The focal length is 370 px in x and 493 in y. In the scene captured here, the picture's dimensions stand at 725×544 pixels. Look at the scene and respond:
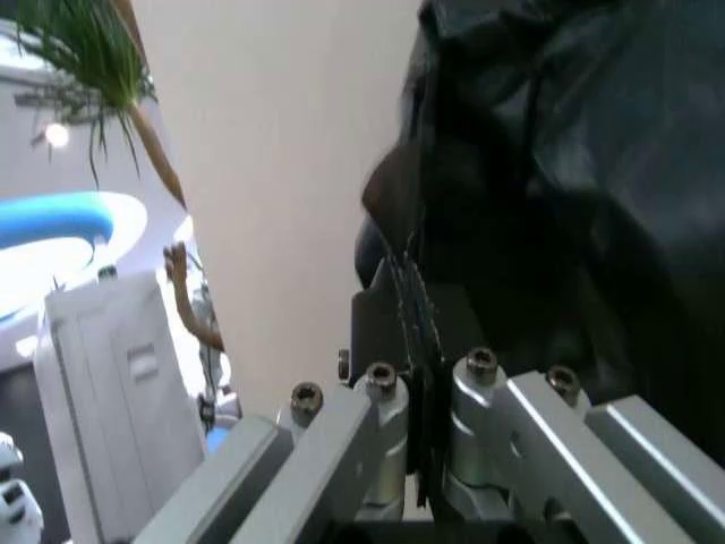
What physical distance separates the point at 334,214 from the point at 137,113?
4.708 feet

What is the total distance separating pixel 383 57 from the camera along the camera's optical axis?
1.155 feet

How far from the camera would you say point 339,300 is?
17.31 inches

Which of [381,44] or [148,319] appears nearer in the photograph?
[381,44]

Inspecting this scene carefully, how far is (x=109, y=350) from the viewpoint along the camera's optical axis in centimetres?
105.2

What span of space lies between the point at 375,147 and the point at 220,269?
0.343 m

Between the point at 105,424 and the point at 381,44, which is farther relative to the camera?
the point at 105,424

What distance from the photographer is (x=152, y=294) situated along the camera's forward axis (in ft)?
3.841

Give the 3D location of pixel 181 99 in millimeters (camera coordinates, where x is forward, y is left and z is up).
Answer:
(621, 300, 221)

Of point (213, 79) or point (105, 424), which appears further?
point (105, 424)

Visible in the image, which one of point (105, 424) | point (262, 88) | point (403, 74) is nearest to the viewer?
point (403, 74)

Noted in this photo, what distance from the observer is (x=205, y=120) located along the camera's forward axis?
1.901 feet

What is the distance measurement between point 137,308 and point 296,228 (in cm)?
90.7

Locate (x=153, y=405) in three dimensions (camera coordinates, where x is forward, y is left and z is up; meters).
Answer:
(1.092, 0.613, -0.293)

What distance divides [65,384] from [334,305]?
0.935m

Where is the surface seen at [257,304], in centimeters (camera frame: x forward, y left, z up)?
(54.4, 15.0, -3.4)

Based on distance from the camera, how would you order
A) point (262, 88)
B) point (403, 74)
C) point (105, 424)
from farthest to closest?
1. point (105, 424)
2. point (262, 88)
3. point (403, 74)

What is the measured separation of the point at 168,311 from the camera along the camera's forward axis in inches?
47.23

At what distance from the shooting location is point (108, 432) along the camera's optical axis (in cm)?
100.3

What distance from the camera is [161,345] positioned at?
3.770ft

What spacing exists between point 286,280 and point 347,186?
147mm

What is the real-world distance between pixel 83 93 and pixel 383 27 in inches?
60.76

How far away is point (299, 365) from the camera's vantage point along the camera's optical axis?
1.642ft
